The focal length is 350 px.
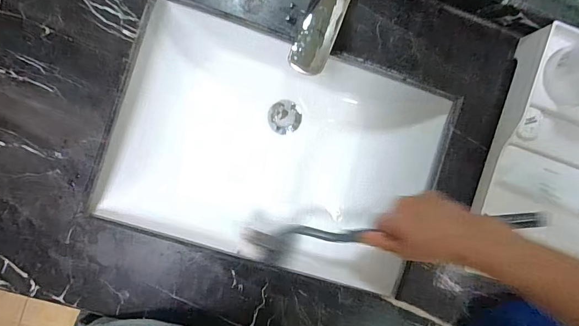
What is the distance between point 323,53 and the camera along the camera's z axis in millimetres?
346

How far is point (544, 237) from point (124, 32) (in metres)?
0.607

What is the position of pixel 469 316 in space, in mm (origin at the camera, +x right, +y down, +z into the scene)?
(257, 219, 500)

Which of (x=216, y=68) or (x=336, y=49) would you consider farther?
(x=216, y=68)

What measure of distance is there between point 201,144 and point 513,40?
485 mm

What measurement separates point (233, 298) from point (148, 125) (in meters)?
0.282

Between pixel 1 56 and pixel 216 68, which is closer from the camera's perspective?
pixel 1 56

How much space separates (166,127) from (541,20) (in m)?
0.538

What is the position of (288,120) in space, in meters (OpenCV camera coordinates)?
(-0.002, -0.076, 0.627)

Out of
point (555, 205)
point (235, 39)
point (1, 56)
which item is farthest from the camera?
point (235, 39)

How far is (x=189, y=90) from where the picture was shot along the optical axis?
0.559 metres

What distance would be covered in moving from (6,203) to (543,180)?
0.691 m

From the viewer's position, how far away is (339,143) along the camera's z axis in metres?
0.621

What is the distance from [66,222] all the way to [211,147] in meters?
0.237

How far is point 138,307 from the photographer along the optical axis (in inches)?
17.90

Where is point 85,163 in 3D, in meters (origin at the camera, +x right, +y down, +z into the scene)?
(-0.258, 0.001, 0.445)

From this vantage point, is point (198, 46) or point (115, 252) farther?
point (198, 46)

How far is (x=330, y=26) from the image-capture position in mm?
345

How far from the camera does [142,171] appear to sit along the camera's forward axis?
53.0 cm

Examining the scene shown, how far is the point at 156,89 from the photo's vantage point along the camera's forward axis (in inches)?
20.69

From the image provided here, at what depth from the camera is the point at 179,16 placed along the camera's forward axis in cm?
50.9

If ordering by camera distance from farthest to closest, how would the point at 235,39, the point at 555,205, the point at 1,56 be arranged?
the point at 235,39 > the point at 555,205 > the point at 1,56

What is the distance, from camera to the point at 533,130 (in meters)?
0.458
